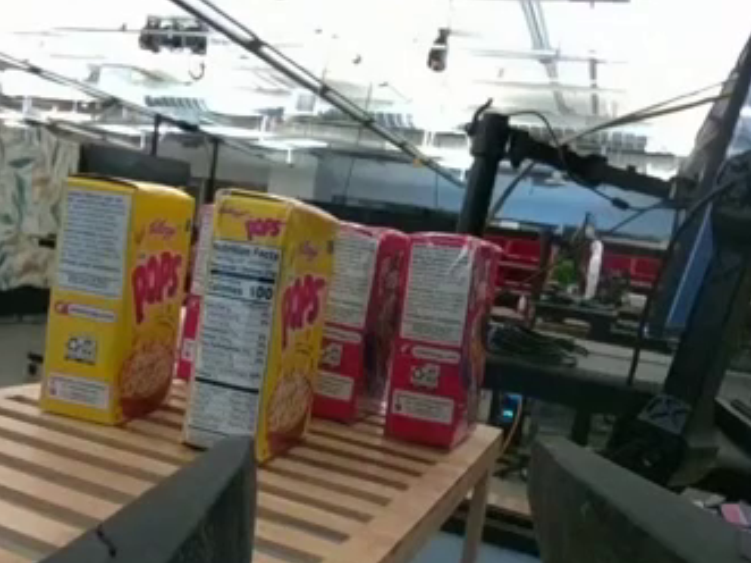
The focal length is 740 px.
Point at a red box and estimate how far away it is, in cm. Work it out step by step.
Pixel: (450, 264)
Edge pixels: (399, 333), (484, 345)
Span in the image = sqrt((484 - 399)^2 + (345 - 333)^2) = 86 px
True span ≈ 5.2 cm
Depth = focal length * true span / span in the image = 740 * 5.2 / 86 = 44.7 cm
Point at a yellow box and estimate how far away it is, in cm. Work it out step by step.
Pixel: (123, 244)
Edge pixels: (102, 420), (131, 183)
Span in the image = sqrt((131 - 102)^2 + (420 - 183)^2) = 239 px
True span ≈ 11.8 cm
Depth = focal length * true span / span in the image = 740 * 11.8 / 239 = 36.5 cm
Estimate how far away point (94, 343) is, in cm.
36.7
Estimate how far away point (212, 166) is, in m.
4.98
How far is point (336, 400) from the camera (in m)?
0.45
